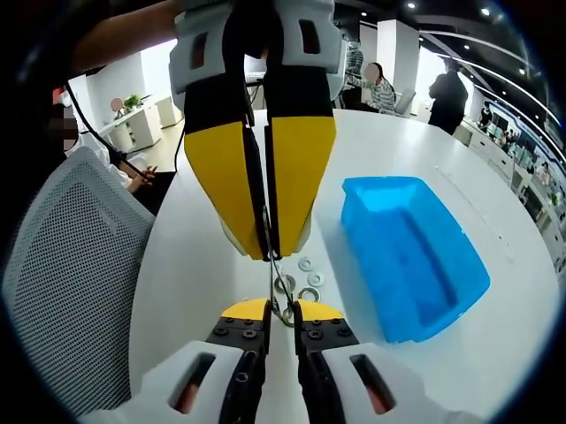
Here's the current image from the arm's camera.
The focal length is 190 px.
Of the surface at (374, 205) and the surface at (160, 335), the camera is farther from the surface at (374, 205).
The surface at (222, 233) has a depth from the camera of 203 millimetres.
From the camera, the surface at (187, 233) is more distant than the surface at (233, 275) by 36 millimetres.
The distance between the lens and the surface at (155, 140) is 2430 millimetres.
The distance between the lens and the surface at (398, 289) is 106 millimetres.
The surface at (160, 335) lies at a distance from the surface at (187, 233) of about 123 millimetres.
